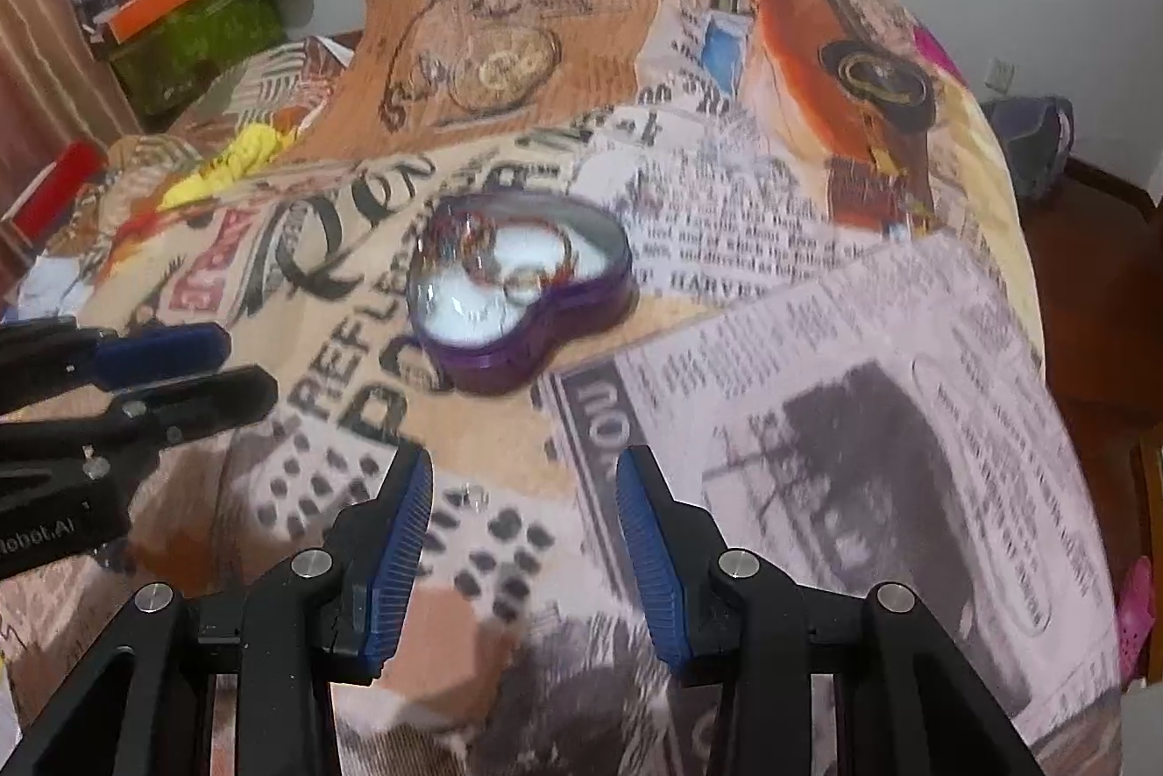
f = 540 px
Q1. The bedspread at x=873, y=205 — depth?
A1. 260mm

Q2. How wide does the purple-rimmed jewelry box measure?
A2. 96mm

Q3. If I drew a straight line from the purple-rimmed jewelry box at x=570, y=308 to the bedspread at x=873, y=205, how long would it be?
A3. 198mm

Q4. depth of the purple-rimmed jewelry box
A4. 226mm

